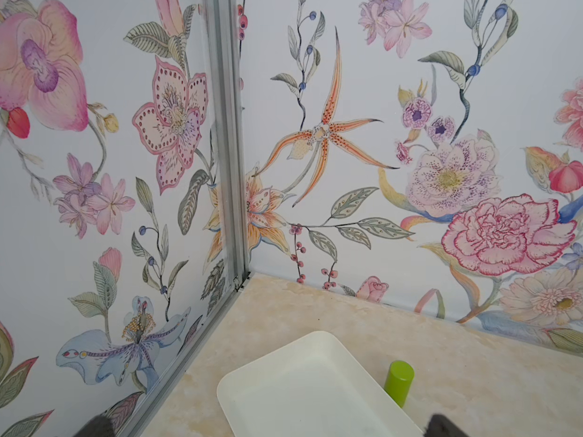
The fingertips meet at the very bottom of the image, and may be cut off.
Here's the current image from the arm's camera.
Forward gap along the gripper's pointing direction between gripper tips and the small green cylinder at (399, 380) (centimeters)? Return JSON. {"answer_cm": 22.4}
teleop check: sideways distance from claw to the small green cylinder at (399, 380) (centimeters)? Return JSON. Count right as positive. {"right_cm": 16.0}
